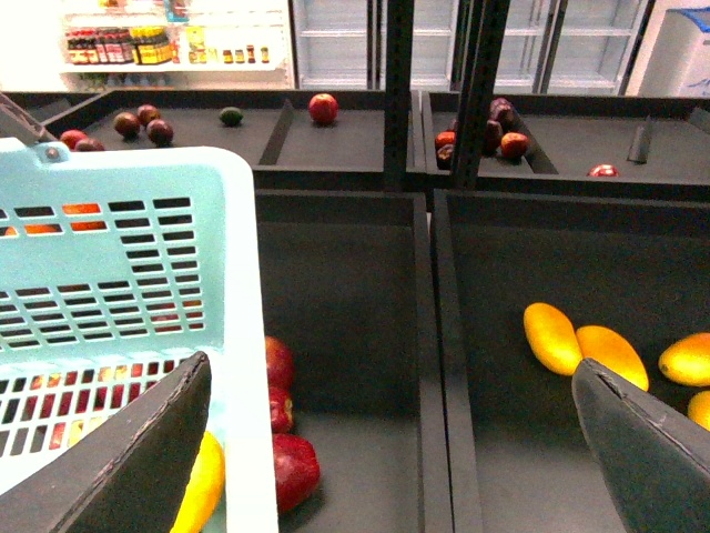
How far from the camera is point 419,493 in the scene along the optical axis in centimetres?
46.0

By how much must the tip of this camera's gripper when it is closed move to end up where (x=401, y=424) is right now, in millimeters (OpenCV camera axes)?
(49, 167, 447)

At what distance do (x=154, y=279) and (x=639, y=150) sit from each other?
1.328m

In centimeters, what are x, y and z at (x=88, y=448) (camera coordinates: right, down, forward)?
(-4.2, 2.8, 6.9)

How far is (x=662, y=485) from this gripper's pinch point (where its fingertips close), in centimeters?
5.3

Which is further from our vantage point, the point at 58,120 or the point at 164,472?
the point at 58,120

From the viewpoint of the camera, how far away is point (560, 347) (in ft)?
1.962

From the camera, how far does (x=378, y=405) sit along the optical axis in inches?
22.47

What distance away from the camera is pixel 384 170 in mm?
952

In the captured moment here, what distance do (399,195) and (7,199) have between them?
0.710 meters

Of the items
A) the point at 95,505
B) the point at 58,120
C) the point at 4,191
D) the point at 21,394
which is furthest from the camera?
the point at 58,120

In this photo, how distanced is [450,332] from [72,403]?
435 mm

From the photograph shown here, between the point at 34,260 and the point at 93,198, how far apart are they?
78 millimetres

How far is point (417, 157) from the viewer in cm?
113.0

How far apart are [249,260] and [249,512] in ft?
0.448

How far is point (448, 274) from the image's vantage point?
70.7 centimetres

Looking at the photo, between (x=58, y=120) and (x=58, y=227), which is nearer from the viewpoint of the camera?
(x=58, y=227)

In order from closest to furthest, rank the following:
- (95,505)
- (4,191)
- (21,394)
1. (95,505)
2. (4,191)
3. (21,394)

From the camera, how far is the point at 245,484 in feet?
0.555

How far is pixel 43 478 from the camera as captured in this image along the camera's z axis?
0.063 metres

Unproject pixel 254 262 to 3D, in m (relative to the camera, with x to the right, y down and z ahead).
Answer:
(-0.059, -0.005, 0.258)

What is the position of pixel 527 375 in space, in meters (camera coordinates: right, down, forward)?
(0.241, 0.145, 0.615)

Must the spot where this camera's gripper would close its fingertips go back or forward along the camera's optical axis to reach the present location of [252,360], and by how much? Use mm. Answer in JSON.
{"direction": "forward", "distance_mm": 111}

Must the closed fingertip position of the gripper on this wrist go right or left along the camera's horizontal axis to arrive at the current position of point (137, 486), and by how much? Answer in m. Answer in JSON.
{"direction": "left", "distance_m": 0.043}

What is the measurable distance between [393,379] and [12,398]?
0.421 metres

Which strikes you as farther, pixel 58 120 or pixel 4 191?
pixel 58 120

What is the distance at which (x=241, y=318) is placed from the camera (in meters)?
0.228
